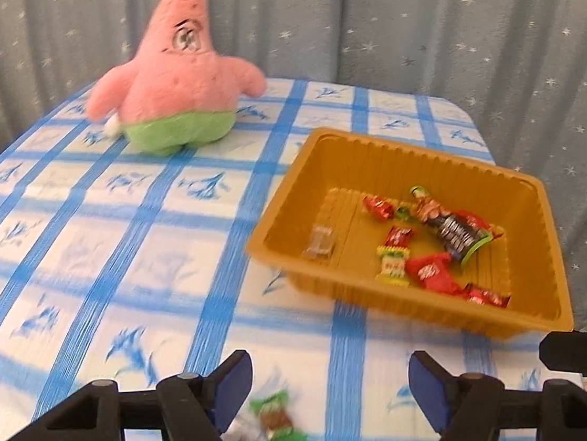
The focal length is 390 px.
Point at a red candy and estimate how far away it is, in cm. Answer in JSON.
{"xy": [380, 208], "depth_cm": 41.1}
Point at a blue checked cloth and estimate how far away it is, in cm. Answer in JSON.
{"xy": [88, 258], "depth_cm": 35.7}
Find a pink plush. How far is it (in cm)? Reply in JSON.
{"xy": [176, 73], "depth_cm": 40.5}
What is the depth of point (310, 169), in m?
0.399
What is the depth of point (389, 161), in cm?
42.7
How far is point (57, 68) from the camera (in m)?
0.711
